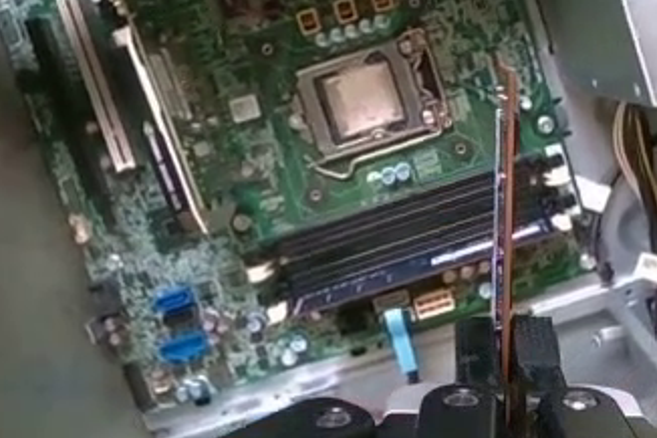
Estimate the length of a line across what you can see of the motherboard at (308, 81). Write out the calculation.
True span ≈ 24.4 cm
Edges: (49, 166), (525, 11)
Span in the image = √((525 − 49)² + (166 − 11)²) = 501 px
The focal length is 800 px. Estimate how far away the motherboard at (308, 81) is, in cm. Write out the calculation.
Depth = focal length × true span / span in the image = 800 × 24.4 / 501 = 39.0 cm
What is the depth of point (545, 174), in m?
0.384
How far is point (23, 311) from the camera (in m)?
0.334
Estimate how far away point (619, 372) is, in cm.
42.4
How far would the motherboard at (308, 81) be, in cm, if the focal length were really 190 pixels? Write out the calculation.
Depth = focal length × true span / span in the image = 190 × 24.4 / 501 = 9.3 cm
